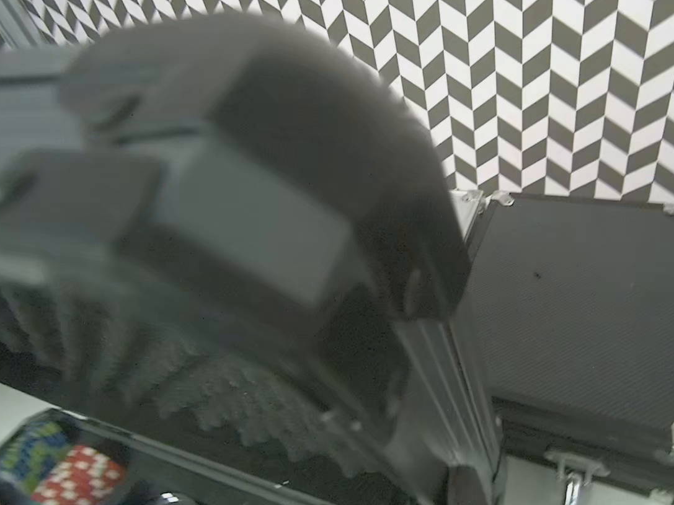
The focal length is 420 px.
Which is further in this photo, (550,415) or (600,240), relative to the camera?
(600,240)

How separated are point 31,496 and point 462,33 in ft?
1.490

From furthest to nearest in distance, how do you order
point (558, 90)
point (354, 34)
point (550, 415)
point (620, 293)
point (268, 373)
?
point (354, 34) → point (558, 90) → point (620, 293) → point (550, 415) → point (268, 373)

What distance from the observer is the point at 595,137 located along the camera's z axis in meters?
0.370

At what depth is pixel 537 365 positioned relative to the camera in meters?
0.241

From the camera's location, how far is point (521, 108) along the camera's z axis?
15.29 inches

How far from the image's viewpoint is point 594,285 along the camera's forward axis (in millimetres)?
286

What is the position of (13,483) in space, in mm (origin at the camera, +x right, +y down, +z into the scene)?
(-194, 131, 281)

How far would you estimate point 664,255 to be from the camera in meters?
0.292

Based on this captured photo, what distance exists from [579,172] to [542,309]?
0.191 meters

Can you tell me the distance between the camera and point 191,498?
251 mm

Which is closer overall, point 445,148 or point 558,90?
point 558,90

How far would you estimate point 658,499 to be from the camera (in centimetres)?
22.0

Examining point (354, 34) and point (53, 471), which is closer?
point (53, 471)

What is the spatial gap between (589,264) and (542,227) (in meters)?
0.056

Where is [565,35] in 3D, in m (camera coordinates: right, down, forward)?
(0.198, -0.176, 0.337)

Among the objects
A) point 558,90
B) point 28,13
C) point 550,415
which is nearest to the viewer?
point 550,415

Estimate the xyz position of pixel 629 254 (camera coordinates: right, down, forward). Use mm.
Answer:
(229, 2, 302)

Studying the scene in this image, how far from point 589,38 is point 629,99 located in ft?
0.206

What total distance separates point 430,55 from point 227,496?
381 mm

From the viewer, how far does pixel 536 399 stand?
0.731 feet

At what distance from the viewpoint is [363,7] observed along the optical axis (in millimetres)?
407

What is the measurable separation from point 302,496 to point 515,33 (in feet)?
1.230
